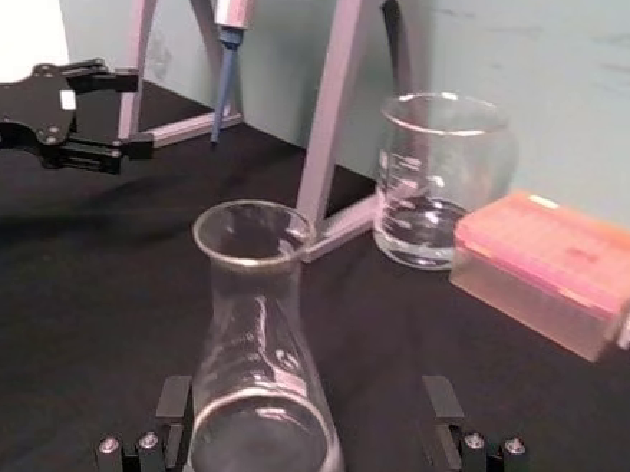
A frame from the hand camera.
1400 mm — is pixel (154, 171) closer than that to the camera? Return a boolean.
true
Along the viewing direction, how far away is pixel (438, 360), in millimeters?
roughly 368 mm
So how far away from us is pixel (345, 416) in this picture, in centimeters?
roughly 32.7 cm
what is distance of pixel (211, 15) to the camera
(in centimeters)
roughly 62.1 cm
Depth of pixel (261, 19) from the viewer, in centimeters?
roughly 63.4 cm
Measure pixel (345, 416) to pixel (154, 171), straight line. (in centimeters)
roughly 35.8 cm
